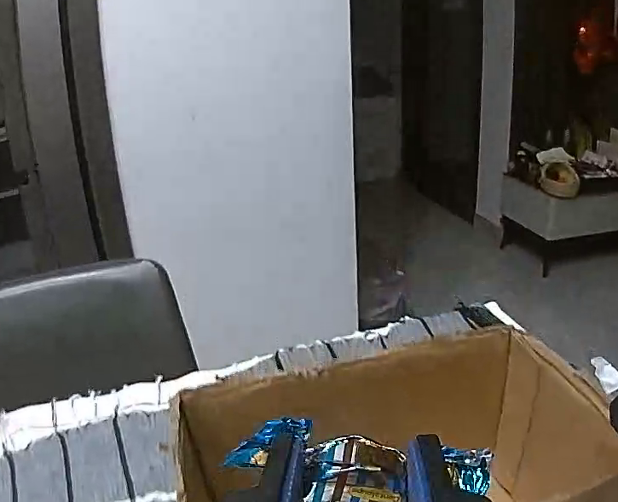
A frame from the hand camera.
Operator: Please determine how far apart the spot at pixel (615,78) and the spot at pixel (118,354) are.
[A] 4.21 metres
[B] 2.72 metres
Robot: [B]
Operator: Quick one: depth of the spot at pixel (77,480)?
[A] 0.42 metres
[B] 0.20 metres
Robot: [A]
Operator: Give the depth of the spot at pixel (523,53) relative to the camera.
[A] 2.20 metres
[B] 1.03 metres
Robot: [A]
Operator: Estimate the distance from the camera to the spot at pixel (118,354).
[A] 0.10 metres
[B] 0.33 metres
[C] 0.58 metres
[D] 0.18 metres
Robot: [C]
Operator: Less than 3 metres from the camera: is that where the spot at pixel (615,78) is?
[A] Yes
[B] No
Robot: [A]
Operator: Estimate the camera's range to the spot at pixel (248,285).
[A] 1.42 metres
[B] 0.76 metres
Robot: [A]
Operator: Verify: the spot at pixel (225,360) has smaller depth from the camera than the spot at pixel (517,144).
[A] Yes
[B] No
Robot: [A]
